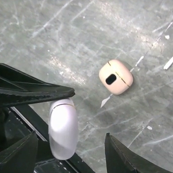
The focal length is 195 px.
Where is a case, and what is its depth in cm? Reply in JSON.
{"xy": [62, 129], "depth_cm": 15.6}
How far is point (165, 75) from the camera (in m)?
0.298
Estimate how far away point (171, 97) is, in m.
0.300
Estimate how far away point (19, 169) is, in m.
0.104
